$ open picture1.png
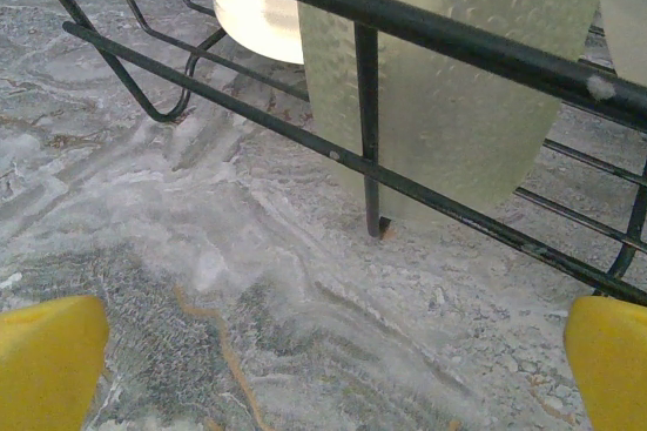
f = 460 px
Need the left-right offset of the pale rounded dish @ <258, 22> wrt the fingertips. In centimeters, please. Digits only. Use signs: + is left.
3.1
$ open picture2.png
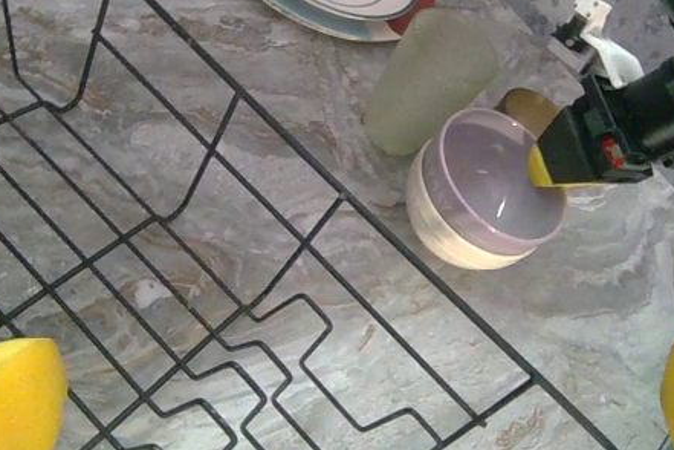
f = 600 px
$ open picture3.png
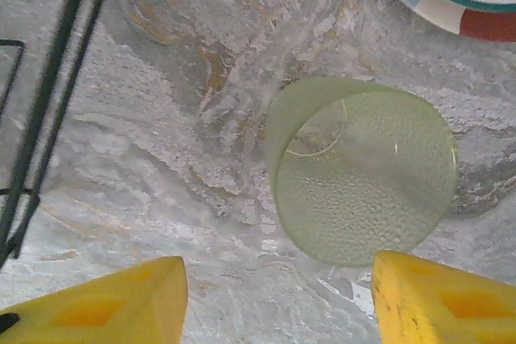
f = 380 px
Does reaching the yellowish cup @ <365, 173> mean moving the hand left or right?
right
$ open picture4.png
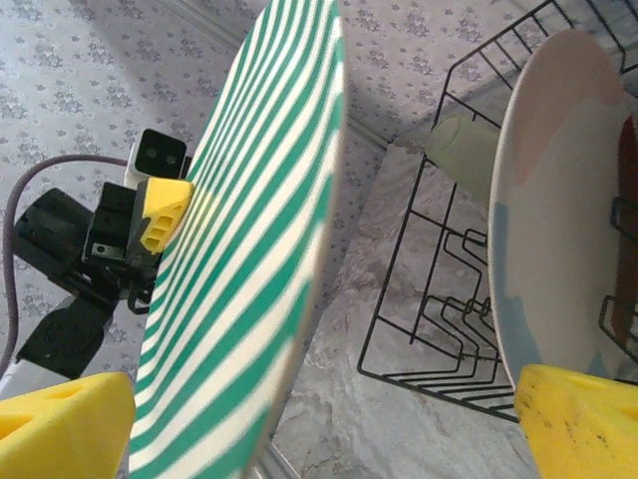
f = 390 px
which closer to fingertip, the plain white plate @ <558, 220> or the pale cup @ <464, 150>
plain white plate
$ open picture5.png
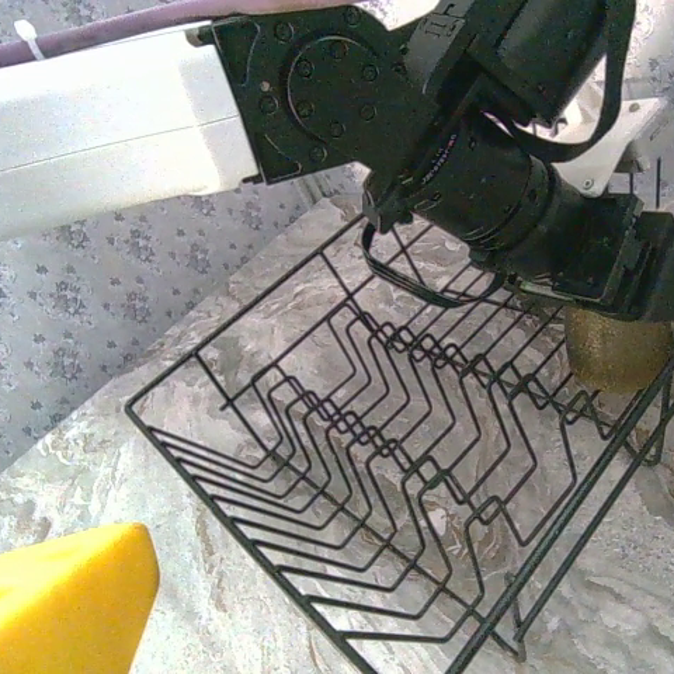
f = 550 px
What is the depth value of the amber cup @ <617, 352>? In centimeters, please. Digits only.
34.3
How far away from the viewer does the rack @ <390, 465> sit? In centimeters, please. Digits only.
43.4
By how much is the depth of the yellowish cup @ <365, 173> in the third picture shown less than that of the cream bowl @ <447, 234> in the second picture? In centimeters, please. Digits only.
27.9
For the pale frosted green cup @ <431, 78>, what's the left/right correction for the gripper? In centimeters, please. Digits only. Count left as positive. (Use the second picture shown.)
-5.4
